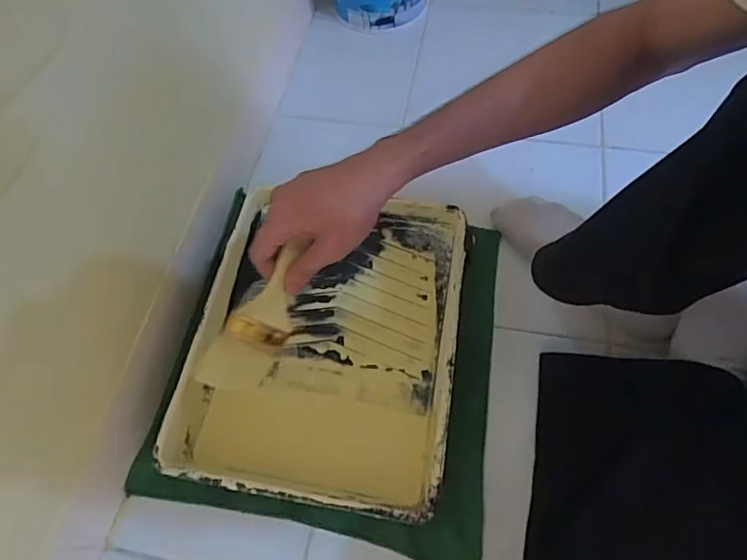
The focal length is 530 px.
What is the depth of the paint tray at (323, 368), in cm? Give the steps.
Endpoints: (399, 201), (343, 508)
True size ≈ 36.4 cm
Apparent size = √((399 - 343)² + (508 - 201)²) = 312 px
Depth = focal length × true size / apparent size = 530 × 36.4 / 312 = 61.8 cm
